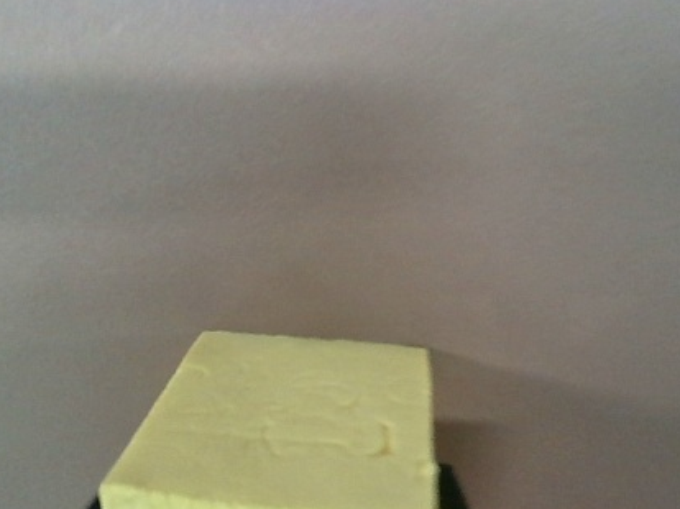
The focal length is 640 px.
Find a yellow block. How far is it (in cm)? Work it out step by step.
Position in the image: (268, 499)
Endpoints: (101, 494), (436, 494)
Span in pixels = 436 − 101 = 335 px
Actual span ≈ 5.8 cm
Distance from the camera = focal length × actual span ÷ span in pixels = 640 × 5.8 ÷ 335 = 11.1 cm
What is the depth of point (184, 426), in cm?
12.6
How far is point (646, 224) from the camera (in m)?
0.137
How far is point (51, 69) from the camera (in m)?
0.142
